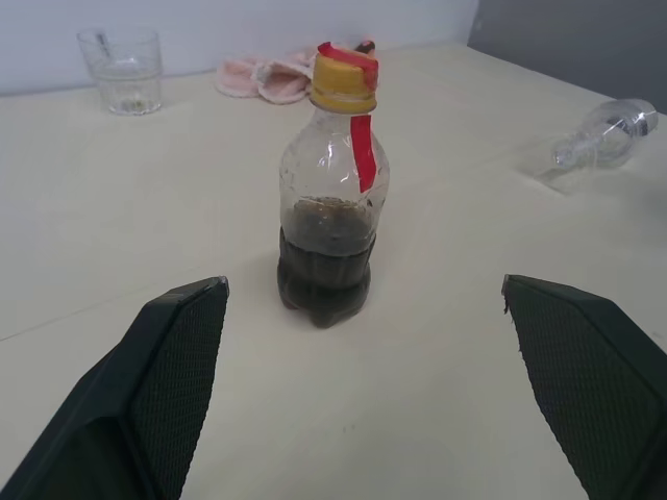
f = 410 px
In reality, the bottle at <335, 167> is 2.3 inches wide.
The estimated depth of the yellow cap from the camera is 6.8 inches.
The real width of the yellow cap is roughly 1.1 inches.
The scene depth at the bottle at <335, 167> is 8.0 inches.
From the yellow cap at <344, 73> to the bottle at <335, 167> it is 1.8 inches.
